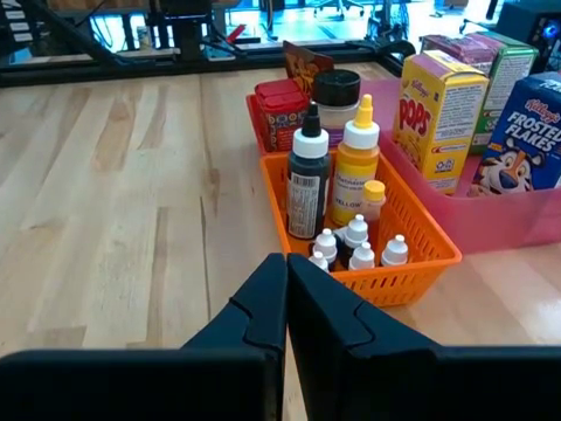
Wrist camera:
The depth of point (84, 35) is 25.8 inches.
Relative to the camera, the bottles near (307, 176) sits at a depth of 12.0 inches.
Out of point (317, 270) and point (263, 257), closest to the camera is point (317, 270).
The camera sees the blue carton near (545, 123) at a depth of 11.8 inches.
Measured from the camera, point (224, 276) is 12.2 inches away.
